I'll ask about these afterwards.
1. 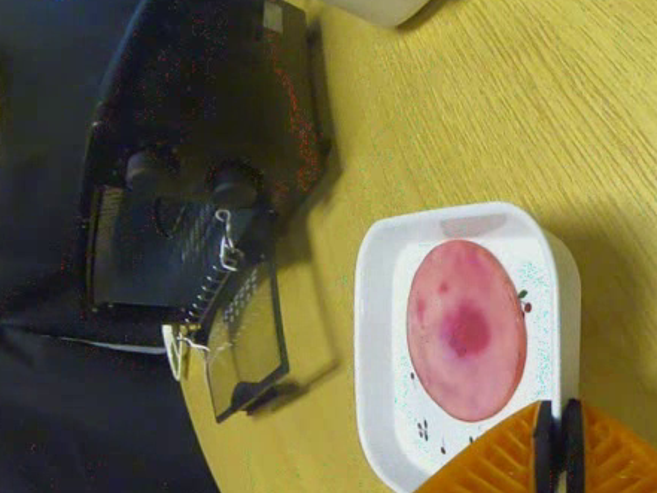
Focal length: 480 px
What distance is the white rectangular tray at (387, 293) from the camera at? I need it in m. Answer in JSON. {"value_m": 0.243}
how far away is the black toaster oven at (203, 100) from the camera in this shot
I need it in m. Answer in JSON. {"value_m": 0.352}
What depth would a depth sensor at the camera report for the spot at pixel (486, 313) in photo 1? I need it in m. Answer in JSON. {"value_m": 0.179}
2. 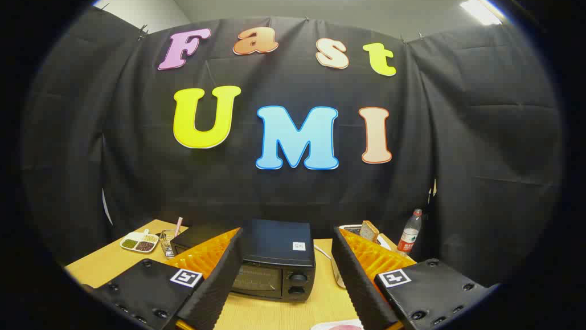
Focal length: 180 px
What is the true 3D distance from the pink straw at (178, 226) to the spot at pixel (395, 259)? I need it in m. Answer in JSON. {"value_m": 0.648}
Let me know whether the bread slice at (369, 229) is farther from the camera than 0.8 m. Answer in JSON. {"value": false}
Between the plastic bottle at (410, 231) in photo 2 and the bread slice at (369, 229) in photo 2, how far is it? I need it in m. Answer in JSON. {"value_m": 0.230}
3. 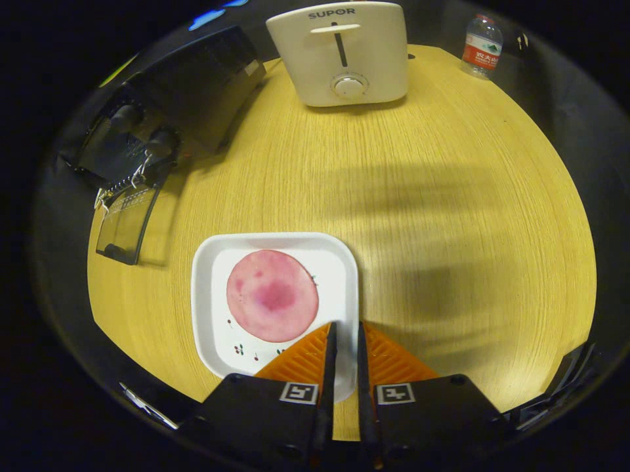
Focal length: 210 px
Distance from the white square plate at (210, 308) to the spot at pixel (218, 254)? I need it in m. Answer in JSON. {"value_m": 0.060}
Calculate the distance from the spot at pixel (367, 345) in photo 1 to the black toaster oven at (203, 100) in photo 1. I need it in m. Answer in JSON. {"value_m": 0.243}
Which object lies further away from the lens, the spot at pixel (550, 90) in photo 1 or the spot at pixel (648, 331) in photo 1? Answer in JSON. {"value": "spot at pixel (550, 90) in photo 1"}
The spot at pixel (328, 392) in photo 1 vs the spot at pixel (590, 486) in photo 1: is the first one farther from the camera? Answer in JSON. {"value": true}
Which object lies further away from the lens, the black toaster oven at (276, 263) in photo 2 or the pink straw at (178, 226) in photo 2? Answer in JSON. {"value": "pink straw"}
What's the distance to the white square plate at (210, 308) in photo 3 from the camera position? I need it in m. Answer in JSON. {"value_m": 0.170}
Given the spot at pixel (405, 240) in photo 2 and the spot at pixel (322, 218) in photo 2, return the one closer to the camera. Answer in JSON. {"value": "spot at pixel (405, 240) in photo 2"}
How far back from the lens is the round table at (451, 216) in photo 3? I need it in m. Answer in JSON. {"value_m": 0.136}
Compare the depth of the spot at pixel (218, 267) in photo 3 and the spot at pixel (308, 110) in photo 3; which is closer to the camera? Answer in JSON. {"value": "spot at pixel (218, 267) in photo 3"}
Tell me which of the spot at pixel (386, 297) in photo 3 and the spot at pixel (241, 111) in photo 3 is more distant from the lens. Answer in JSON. {"value": "spot at pixel (241, 111) in photo 3"}
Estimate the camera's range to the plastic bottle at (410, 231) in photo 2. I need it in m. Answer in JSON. {"value_m": 0.517}
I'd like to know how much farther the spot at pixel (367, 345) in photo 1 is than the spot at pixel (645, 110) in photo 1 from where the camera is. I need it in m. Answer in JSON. {"value_m": 0.080}
